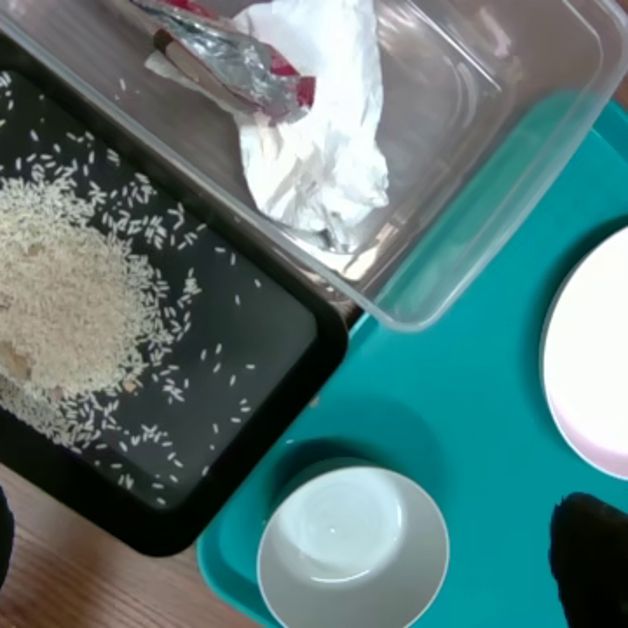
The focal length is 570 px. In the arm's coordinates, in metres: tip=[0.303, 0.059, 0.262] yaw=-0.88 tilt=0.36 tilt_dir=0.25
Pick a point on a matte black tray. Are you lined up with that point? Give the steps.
Matte black tray: at (257, 325)
Spot straight below the gripper: (215, 314)
Error right in the image ~ 0.027 m
Error up in the image ~ -0.008 m
Image right, in the arm's axes = (cos(yaw), sin(yaw)) = (cos(-0.88), sin(-0.88)) = (0.637, -0.771)
Image up, in the arm's axes = (-sin(yaw), cos(yaw)) = (0.771, 0.637)
Move = error right * image right + error up * image up = 0.027 * (0.637, -0.771) + (-0.008) * (0.771, 0.637) = (0.011, -0.026) m
New position = tip + move = (0.303, 0.059) + (0.011, -0.026) = (0.314, 0.033) m
Distance to move = sqrt(0.011**2 + (-0.026)**2) = 0.028 m
Lined up (within 0.02 m)? 0.028 >= 0.02, so no
